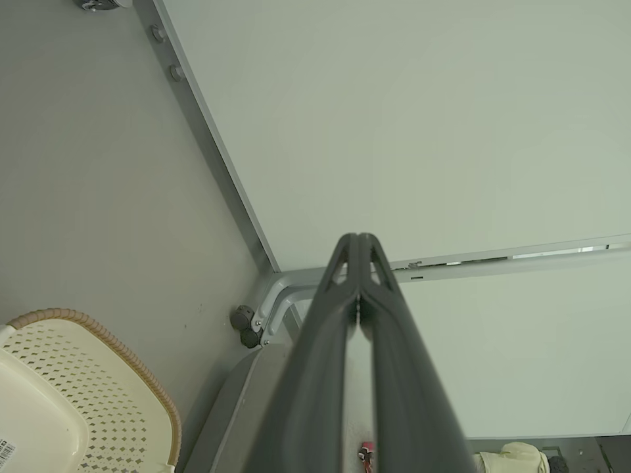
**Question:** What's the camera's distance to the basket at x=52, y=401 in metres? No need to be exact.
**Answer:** 0.45 m

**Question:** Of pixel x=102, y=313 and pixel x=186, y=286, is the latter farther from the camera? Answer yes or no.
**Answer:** Yes

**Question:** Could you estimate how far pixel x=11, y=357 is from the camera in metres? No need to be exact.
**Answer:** 0.40 m

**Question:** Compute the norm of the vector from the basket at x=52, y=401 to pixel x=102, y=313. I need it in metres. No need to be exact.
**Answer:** 0.14 m

